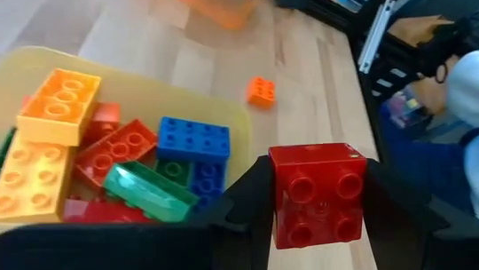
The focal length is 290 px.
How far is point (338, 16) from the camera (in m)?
0.625
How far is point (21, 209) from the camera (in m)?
0.168
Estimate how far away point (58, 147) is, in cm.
19.5
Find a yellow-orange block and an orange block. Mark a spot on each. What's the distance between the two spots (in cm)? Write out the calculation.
Yellow-orange block: pixel (52, 119), depth ≈ 18.4 cm
Orange block: pixel (261, 87), depth ≈ 37.7 cm
Gap in the image plane ≈ 12.8 cm
Depth gap = 37.7 − 18.4 = 19.3 cm
Total distance = √(gap in the image plane² + depth gap²) = √(12.8² + 19.3²) = 23.2 cm
